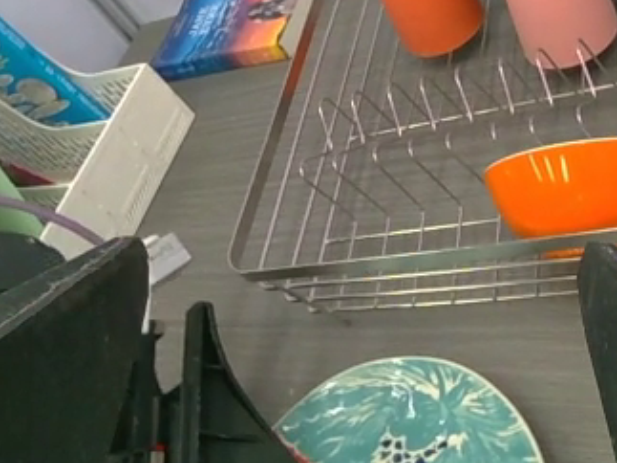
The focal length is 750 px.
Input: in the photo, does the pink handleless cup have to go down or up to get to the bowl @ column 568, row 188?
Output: down
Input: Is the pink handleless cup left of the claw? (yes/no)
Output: no
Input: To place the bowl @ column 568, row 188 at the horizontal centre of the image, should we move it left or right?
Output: left
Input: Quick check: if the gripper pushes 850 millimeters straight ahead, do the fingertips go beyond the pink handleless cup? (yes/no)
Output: yes
